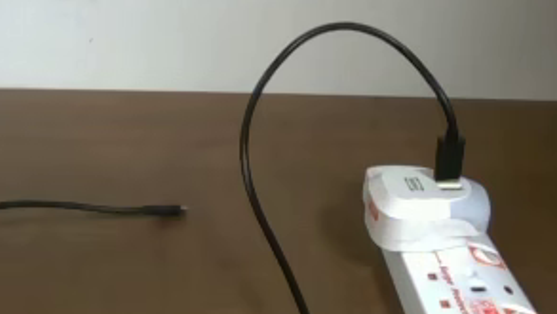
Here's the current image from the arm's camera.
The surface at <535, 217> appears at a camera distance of 47 cm.
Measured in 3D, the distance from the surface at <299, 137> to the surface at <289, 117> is 4 cm.
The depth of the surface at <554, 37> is 65 cm.
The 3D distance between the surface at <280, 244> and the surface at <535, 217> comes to 20 cm.
